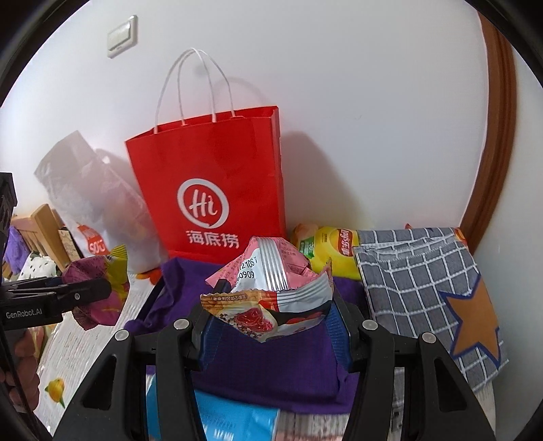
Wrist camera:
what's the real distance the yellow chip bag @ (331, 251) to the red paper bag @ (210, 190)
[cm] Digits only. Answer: 22.3
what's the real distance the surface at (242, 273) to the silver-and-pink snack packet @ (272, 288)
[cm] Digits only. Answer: 1.6
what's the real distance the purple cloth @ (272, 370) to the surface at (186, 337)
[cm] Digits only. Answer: 22.5
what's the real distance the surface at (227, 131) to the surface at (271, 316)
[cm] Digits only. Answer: 20.6
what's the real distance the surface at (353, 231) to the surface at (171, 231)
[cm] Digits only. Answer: 33.7
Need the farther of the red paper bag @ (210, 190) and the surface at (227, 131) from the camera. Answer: red paper bag @ (210, 190)
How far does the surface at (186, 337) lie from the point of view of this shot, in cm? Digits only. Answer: 6.8
